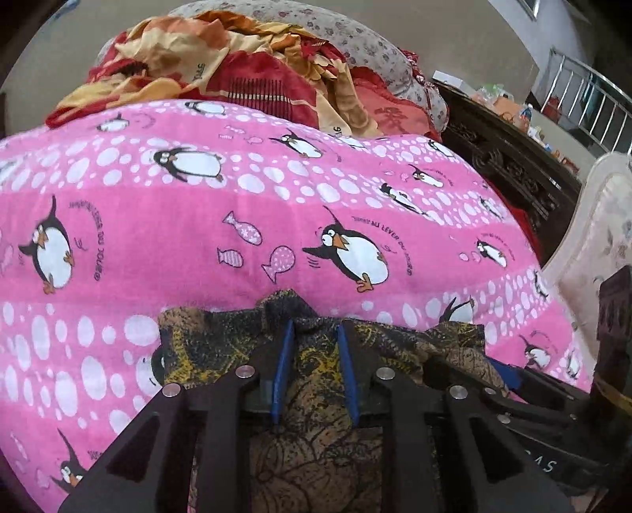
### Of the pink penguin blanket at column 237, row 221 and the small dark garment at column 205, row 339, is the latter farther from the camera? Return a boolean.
false

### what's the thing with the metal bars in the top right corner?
it's a metal railing.

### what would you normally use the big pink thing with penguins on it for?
it's normally used to cover a bed and keep someone warm.

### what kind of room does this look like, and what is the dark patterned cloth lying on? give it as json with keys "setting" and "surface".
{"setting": "bedroom", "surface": "pink penguin-print bedding"}

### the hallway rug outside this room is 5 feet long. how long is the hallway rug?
5 feet

